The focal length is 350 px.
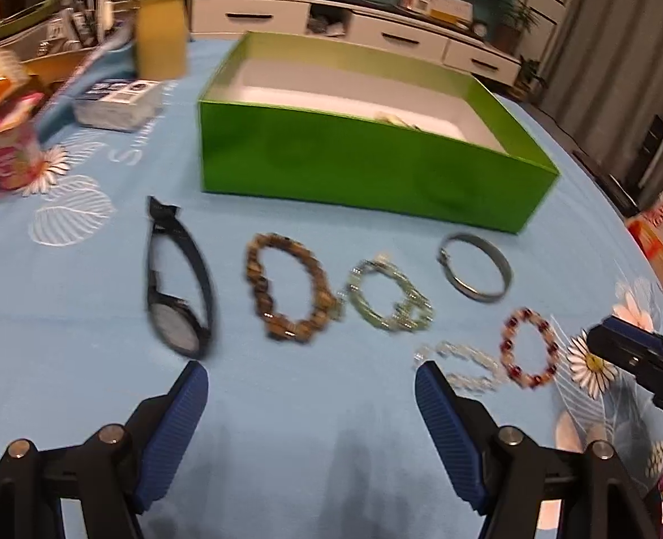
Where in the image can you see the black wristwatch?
(180, 289)

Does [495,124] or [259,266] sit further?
[495,124]

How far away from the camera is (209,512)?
11.7cm

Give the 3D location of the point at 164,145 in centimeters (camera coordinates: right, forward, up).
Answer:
(-14.4, 26.5, 10.9)

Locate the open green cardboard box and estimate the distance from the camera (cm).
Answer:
(366, 170), 22.9 cm

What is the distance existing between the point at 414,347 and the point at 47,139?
0.381 metres

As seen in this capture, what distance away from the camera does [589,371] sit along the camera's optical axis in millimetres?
208

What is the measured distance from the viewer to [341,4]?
142.4 centimetres

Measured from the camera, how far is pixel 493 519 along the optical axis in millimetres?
49

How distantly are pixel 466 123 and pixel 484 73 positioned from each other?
2.009 metres

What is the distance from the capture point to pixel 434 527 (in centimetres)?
13.0

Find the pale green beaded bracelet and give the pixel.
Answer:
(389, 300)

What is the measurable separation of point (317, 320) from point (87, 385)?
0.418 ft

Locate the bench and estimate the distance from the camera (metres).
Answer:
(27, 368), 0.129 metres

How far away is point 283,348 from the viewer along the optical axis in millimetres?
176

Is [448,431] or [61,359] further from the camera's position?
[61,359]

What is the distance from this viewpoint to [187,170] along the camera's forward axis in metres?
0.248

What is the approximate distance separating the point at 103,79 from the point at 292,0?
1572mm

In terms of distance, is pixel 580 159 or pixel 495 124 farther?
pixel 580 159

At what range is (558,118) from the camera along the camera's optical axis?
2.131 m

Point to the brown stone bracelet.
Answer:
(290, 286)

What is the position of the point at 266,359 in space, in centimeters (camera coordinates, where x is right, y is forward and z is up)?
(-3.3, 17.1, -4.6)
